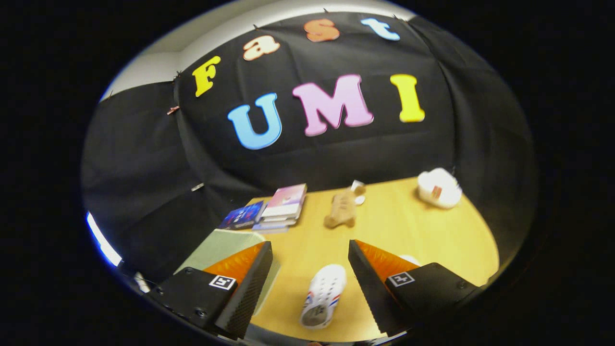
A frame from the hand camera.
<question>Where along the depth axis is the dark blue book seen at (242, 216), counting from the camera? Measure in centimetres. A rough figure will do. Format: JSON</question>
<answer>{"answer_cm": 70}</answer>
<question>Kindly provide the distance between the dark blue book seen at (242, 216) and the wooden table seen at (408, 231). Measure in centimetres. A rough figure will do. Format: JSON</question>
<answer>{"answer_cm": 72}</answer>
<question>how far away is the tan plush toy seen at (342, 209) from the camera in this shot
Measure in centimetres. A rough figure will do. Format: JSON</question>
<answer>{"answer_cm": 57}</answer>
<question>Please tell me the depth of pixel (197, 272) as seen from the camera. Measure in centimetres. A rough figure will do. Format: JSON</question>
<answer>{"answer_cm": 6}</answer>
